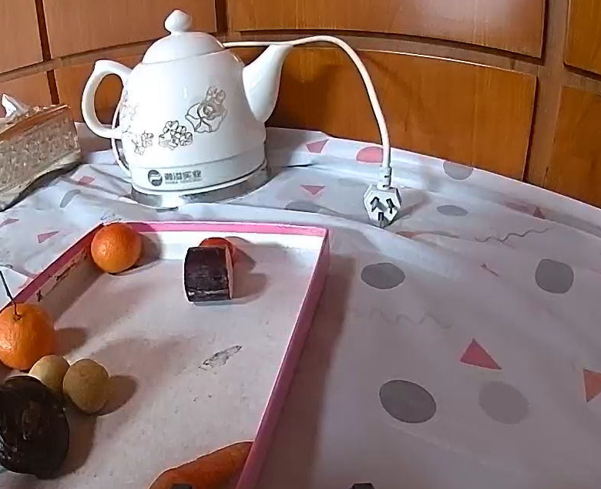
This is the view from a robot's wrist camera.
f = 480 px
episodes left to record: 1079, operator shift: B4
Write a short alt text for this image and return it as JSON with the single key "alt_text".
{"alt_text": "Produce in a shallow tray on a table, with a white kettle and its plug behind it"}
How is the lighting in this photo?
The scene is well lit, with soft shadows beside the objects.
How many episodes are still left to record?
1079 episodes
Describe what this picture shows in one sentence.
A white electric kettle with a floral pattern stands on a patterned tablecloth behind a shallow pink-edged tray holding some fruit and vegetables.
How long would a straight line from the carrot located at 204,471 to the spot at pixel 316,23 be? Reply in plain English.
It's about 48.4 cm.
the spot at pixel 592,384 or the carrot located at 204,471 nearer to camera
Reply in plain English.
Pretty sure it's the carrot located at 204,471.
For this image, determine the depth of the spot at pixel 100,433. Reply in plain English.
Approximately 20.1 cm.
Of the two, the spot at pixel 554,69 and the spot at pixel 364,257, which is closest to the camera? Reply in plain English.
The spot at pixel 364,257 is nearer the lens.
